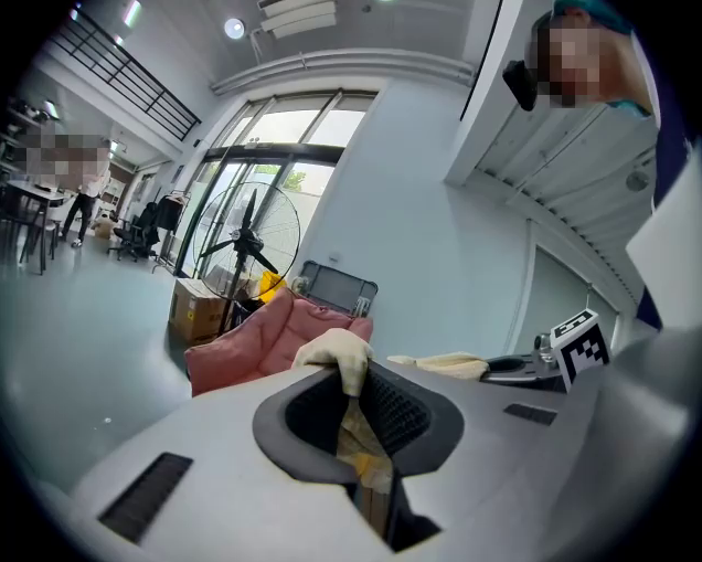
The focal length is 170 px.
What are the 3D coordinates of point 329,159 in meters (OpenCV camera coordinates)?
(-0.306, -1.728, 2.050)

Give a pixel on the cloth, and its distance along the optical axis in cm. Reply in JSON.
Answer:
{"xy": [342, 357], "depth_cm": 9.3}

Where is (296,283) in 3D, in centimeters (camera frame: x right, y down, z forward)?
(-41.9, 1.7, 124.4)

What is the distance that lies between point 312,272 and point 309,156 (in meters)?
1.926

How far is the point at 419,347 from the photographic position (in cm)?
142.4

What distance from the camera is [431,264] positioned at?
4.836 feet

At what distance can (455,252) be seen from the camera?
1.448 metres

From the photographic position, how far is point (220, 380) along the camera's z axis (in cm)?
52.0

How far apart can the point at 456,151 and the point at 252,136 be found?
3.582 meters

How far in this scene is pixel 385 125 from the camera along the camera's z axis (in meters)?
1.684

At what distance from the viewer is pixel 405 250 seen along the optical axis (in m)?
1.517

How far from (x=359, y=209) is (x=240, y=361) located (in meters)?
1.583

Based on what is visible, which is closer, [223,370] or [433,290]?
[223,370]

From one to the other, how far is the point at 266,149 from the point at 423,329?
345.7cm

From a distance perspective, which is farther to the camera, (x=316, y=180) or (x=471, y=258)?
(x=316, y=180)

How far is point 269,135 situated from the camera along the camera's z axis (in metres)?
2.322

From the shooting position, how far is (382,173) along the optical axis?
161.4 centimetres

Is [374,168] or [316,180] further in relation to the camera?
[316,180]
